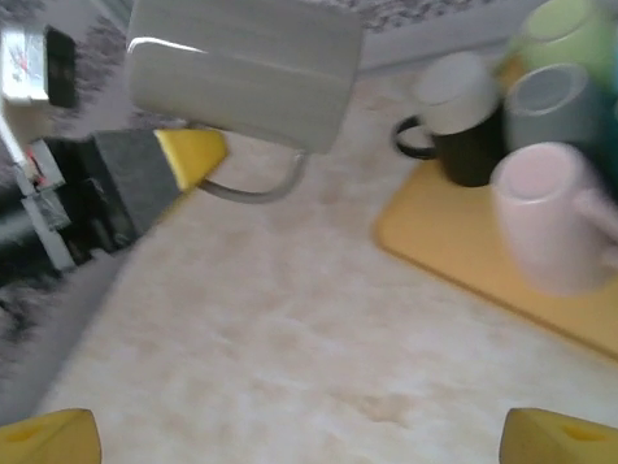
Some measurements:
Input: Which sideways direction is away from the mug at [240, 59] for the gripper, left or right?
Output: right
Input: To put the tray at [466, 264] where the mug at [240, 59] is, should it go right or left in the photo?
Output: left
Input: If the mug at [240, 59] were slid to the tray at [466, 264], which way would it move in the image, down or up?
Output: down
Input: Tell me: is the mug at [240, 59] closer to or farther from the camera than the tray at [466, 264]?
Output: closer
